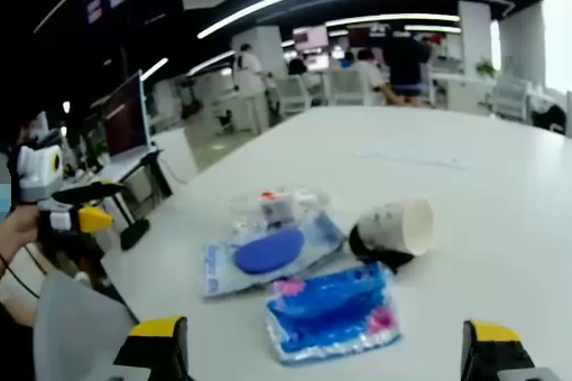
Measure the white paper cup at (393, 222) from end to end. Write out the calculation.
True span ≈ 9.4 cm
Opposite edges: (359, 218), (432, 228)
Span in the image = √((432 - 359)² + (228 - 218)²) = 74 px
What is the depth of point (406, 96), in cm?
235.9
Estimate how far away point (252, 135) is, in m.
3.617
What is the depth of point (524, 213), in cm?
31.5
